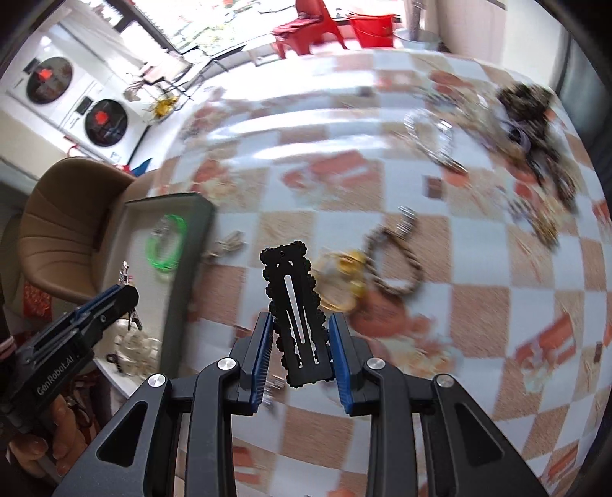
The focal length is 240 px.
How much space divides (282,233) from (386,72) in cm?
29.3

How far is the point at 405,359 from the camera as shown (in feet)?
0.56

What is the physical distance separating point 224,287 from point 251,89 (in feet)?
1.15

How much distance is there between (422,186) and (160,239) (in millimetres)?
341

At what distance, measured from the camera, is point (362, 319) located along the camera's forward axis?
0.628ft

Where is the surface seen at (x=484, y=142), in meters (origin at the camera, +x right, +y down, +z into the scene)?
(0.217, -0.141, 0.187)

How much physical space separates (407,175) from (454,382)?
0.677 feet

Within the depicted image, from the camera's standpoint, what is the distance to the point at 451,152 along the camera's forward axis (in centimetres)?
19.9

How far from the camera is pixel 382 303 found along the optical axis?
18.9cm

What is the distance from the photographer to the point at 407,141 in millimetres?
220

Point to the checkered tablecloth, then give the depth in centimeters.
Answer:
[478,268], 16.6 centimeters

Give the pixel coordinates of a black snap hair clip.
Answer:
(297,314)

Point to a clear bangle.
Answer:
(432, 138)

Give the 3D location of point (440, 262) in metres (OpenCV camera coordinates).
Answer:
(0.123, 0.001, 0.181)

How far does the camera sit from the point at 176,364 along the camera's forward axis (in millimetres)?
234

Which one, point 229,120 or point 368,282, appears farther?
point 229,120

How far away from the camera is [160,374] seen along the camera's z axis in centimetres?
6.6

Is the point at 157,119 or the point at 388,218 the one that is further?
the point at 157,119

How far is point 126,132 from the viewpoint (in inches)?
60.44

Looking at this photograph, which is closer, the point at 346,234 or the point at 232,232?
the point at 346,234

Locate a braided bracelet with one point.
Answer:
(396,260)
